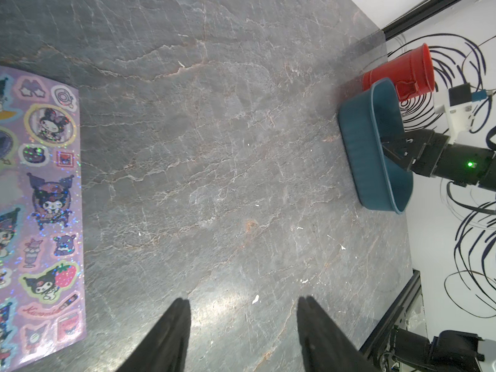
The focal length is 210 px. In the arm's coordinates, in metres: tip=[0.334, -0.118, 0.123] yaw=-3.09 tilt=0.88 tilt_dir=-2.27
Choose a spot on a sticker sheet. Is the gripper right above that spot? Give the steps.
Sticker sheet: pixel (14, 199)
Spot straight below the gripper: (160, 263)
Error right in the image: about -0.093 m
Error up in the image: about 0.049 m
Image right, in the arm's axes = (cos(yaw), sin(yaw)) = (cos(-3.09), sin(-3.09)) = (-0.999, -0.052)
Image up, in the arm's axes = (-sin(yaw), cos(yaw)) = (0.052, -0.999)
Move = error right * image right + error up * image up = -0.093 * (-0.999, -0.052) + 0.049 * (0.052, -0.999) = (0.095, -0.044) m
Goal = tip + move = (0.334, -0.118) + (0.095, -0.044) = (0.429, -0.162) m
Distance to move = sqrt(0.095^2 + (-0.044)^2) = 0.105 m
Lined up (within 0.02 m)? 0.105 >= 0.02, so no
